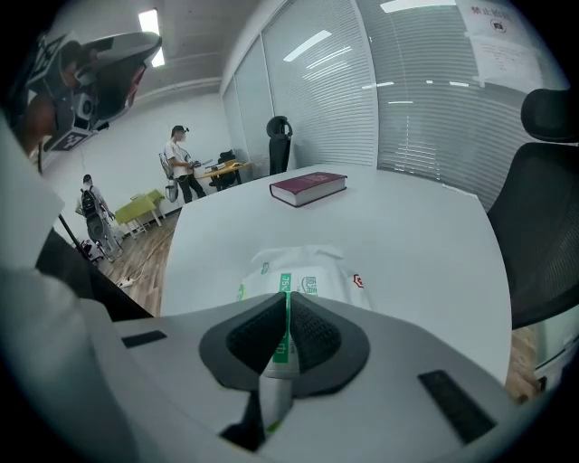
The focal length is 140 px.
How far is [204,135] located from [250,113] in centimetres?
189.8

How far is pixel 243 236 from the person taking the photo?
0.922 ft

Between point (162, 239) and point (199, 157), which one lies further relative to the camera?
point (199, 157)

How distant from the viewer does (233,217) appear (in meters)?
0.37

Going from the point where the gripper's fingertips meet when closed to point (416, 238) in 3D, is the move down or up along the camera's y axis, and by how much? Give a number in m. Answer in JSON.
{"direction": "up", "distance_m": 0.033}

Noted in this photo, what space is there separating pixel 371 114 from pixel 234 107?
2586 millimetres

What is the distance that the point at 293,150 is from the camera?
50.00 inches

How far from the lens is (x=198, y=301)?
0.510 feet

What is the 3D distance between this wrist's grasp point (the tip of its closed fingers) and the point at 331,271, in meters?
0.06

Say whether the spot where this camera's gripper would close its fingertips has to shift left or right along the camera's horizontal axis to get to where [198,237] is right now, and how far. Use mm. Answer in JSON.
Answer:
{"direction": "left", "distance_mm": 220}

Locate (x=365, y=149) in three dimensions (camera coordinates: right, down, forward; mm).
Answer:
(453, -470, 706)

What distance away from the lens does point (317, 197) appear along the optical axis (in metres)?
0.39

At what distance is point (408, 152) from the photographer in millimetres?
514

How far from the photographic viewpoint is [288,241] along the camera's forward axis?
247 millimetres

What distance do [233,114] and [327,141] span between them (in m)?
2.44

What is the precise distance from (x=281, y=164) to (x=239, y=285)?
3.718ft

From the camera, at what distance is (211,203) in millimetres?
533

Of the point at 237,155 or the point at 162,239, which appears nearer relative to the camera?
the point at 162,239

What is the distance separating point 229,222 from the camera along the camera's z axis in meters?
0.34

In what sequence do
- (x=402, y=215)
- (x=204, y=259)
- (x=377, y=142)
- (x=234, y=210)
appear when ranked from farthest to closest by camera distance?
(x=377, y=142) → (x=234, y=210) → (x=402, y=215) → (x=204, y=259)

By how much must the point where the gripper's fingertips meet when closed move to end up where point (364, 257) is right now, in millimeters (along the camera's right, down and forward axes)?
(118, -8, 83)

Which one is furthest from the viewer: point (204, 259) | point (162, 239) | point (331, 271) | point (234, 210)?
point (162, 239)

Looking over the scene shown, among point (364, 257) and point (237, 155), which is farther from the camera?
point (237, 155)

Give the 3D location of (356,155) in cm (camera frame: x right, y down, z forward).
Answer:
(42.6, -45.6, 76.9)

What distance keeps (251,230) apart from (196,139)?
3835mm

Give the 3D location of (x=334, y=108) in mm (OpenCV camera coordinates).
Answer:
(294, -788, 723)

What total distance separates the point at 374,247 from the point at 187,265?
0.33 metres
